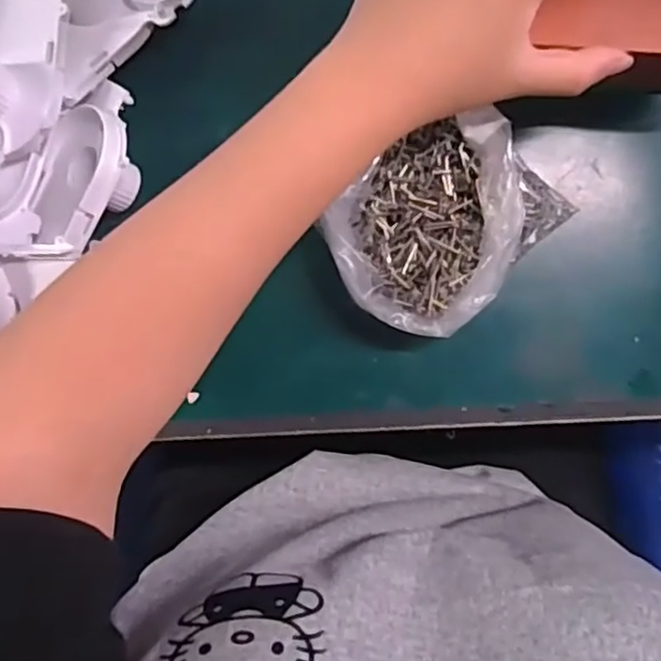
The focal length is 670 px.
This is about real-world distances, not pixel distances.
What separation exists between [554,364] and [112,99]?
0.882 feet

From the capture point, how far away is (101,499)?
0.859 ft

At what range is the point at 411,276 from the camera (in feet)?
1.09

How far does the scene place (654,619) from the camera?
0.826 ft

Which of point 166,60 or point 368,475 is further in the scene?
point 368,475

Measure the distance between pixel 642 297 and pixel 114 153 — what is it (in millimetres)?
283

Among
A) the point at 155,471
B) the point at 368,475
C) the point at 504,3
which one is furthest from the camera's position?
the point at 155,471

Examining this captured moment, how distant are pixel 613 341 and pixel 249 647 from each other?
24.2 cm

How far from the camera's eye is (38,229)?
1.113ft

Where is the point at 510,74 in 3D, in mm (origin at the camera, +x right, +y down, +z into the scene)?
(75, -106, 273)

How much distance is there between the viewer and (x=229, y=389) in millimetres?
366

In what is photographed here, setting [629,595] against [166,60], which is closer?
[629,595]

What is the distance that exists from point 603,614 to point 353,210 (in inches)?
7.94

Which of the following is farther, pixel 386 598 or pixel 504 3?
pixel 386 598

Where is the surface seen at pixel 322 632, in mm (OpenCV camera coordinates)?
(-3, 116, 262)

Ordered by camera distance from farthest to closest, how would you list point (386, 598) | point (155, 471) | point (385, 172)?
point (155, 471) > point (385, 172) > point (386, 598)

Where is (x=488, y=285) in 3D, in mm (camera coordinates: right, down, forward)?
(78, -22, 327)

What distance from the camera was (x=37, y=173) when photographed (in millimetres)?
339

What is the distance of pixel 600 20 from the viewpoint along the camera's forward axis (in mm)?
292

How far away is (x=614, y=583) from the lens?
27.3 cm

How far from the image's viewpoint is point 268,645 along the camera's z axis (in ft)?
0.82

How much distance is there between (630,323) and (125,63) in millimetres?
302

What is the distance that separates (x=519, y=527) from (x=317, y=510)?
124mm
